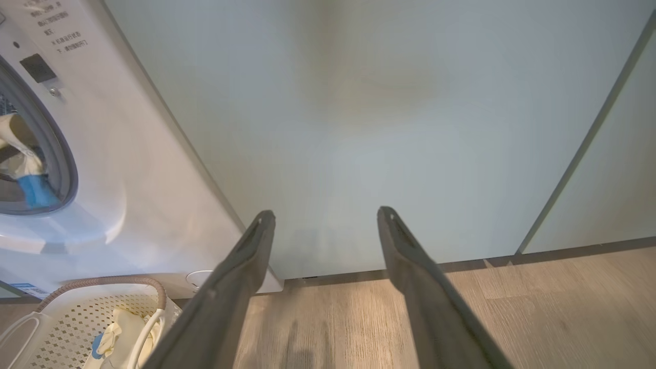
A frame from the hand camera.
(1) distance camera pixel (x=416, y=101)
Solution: 8.9 inches.
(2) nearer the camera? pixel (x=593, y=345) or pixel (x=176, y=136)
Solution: Pixel (x=176, y=136).
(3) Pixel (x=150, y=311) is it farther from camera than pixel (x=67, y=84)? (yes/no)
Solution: Yes.
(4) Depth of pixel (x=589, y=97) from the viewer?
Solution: 9.0 inches.
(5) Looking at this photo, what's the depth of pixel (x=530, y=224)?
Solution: 14.5 inches.
